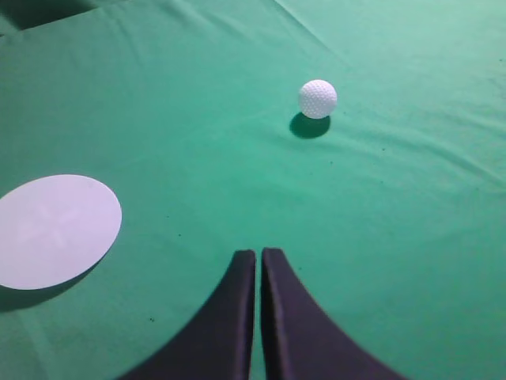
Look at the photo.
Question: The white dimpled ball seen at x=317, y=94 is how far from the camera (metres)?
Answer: 0.383 metres

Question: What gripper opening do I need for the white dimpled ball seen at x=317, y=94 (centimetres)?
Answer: 3.7 centimetres

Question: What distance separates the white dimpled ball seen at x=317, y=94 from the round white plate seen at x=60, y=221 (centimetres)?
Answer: 26.5 centimetres

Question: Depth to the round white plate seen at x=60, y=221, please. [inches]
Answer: 13.7 inches

